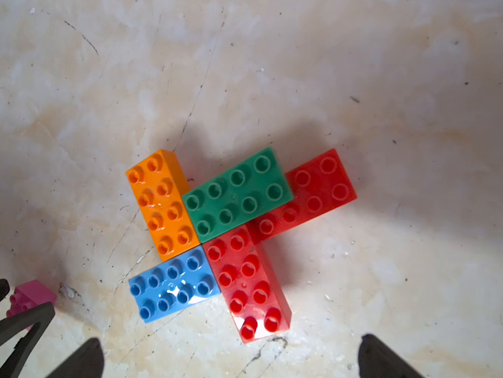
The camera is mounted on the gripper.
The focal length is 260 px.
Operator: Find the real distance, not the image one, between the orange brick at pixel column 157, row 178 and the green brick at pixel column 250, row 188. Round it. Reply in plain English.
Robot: From the orange brick at pixel column 157, row 178 to the green brick at pixel column 250, row 188 it is 6 centimetres.
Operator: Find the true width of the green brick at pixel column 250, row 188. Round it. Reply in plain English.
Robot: A grasp on the green brick at pixel column 250, row 188 requires a jaw opening of about 3 centimetres.
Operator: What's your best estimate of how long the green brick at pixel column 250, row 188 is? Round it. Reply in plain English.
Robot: The object referred to as the green brick at pixel column 250, row 188 is roughly 6 centimetres long.
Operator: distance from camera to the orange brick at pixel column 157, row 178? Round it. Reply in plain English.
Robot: The orange brick at pixel column 157, row 178 appears at a camera distance of 17 centimetres.
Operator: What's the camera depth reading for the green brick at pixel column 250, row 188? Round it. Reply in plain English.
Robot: The distance from the camera to the green brick at pixel column 250, row 188 comes out to 15 centimetres.
